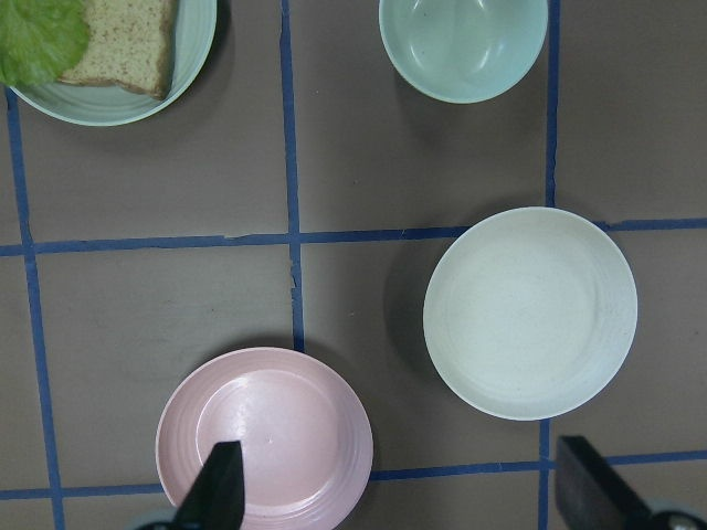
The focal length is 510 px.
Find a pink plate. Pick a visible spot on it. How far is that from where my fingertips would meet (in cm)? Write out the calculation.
Where the fingertips would meet: at (396, 450), depth: about 16.0 cm
Pink plate: at (298, 420), depth: about 50.5 cm
Forward = object depth - fingertip depth = 50.5 - 16.0 = 34.5 cm
Right of the fingertips: about -7.1 cm
Down from the fingertips: about 9.6 cm
Straight-line distance = sqrt(forward^2 + right^2 + down^2) = sqrt(34.5^2 + (-7.1)^2 + 9.6^2) = 36.5 cm
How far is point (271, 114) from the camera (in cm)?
46.7
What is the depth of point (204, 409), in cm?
49.9
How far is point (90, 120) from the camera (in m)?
0.44
